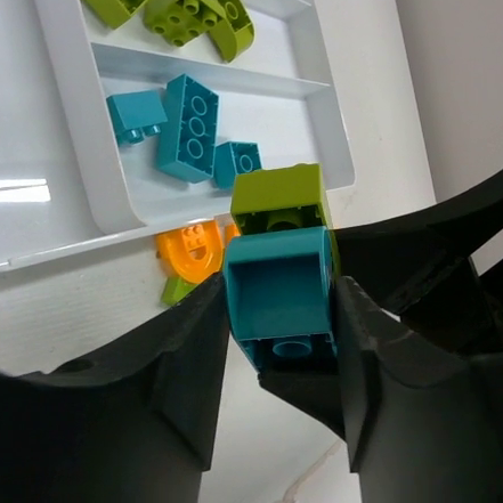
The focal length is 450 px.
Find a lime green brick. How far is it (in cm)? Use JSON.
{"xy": [181, 11], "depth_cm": 28.7}
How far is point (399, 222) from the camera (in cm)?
20.5
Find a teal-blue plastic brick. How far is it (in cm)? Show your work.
Position in the image: (186, 143)
Edge pixels: (183, 179), (192, 79)
Size in the image = sqrt((192 - 183)**2 + (179 - 79)**2) = 100 px
True size ~ 6.7 cm
Distance from the camera = focal length * true size / size in the image = 450 * 6.7 / 100 = 30.1 cm
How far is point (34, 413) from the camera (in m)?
0.042
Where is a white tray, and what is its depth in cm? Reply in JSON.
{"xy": [277, 104], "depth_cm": 41.4}
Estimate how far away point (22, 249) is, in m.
0.218
